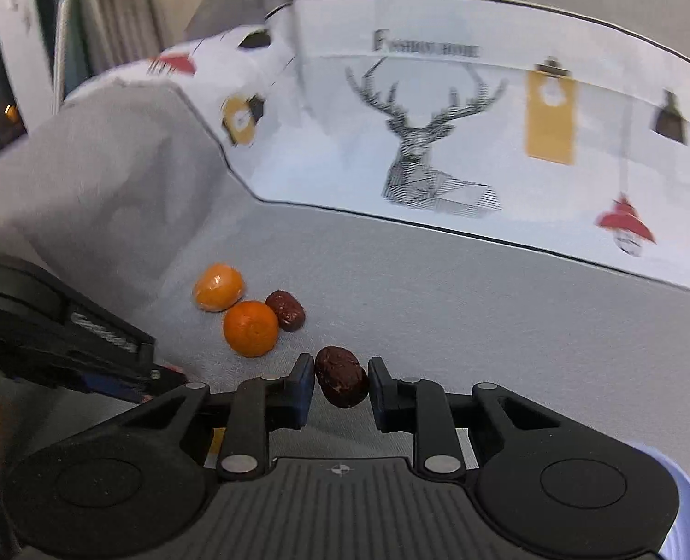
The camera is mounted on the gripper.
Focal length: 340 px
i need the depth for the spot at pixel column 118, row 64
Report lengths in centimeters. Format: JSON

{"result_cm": 53.6}

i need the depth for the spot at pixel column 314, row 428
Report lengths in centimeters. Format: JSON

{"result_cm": 19.7}

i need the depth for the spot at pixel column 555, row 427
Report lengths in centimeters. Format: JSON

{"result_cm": 6.5}

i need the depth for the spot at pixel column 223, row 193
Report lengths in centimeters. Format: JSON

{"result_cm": 33.9}

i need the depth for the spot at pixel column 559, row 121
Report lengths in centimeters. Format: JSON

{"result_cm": 31.1}

